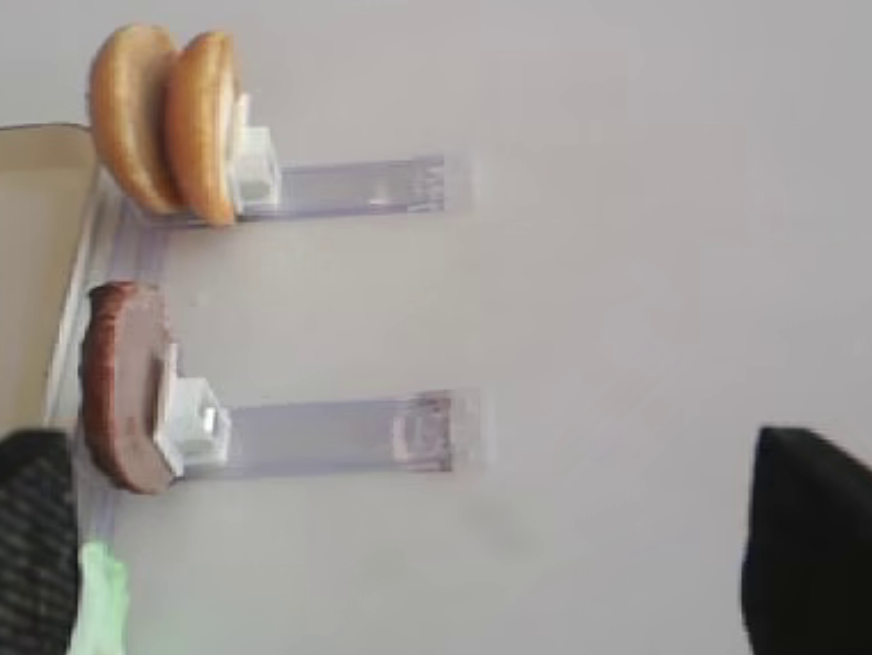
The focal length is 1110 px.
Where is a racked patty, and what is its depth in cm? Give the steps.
Location: (127, 385)
Edge pixels: (123, 282), (130, 488)
Size in pixels = √((130 − 123)² + (488 − 282)²) = 206 px
Real size ≈ 8.1 cm
Depth = focal length × real size / size in pixels = 1110 × 8.1 / 206 = 43.6 cm
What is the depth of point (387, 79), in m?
0.636
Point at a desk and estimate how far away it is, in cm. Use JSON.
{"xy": [706, 214], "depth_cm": 55.2}
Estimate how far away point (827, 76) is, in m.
0.598
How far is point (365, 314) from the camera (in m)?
0.538
